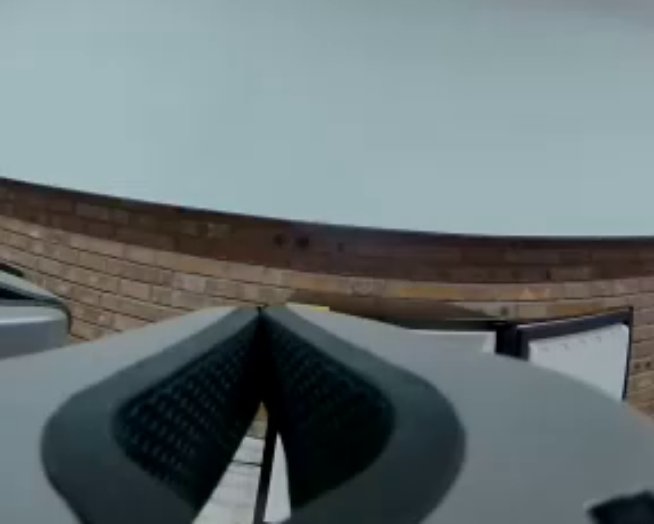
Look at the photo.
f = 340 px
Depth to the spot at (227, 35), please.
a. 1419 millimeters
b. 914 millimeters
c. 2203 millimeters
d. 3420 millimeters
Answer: b
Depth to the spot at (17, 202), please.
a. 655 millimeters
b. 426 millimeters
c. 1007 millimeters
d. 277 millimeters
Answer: c
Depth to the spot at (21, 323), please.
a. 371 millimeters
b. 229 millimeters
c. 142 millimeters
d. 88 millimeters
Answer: c
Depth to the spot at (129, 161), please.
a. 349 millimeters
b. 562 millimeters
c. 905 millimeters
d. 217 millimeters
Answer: c
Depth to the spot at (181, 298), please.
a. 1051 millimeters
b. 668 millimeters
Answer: a
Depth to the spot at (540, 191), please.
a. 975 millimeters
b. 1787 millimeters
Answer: a
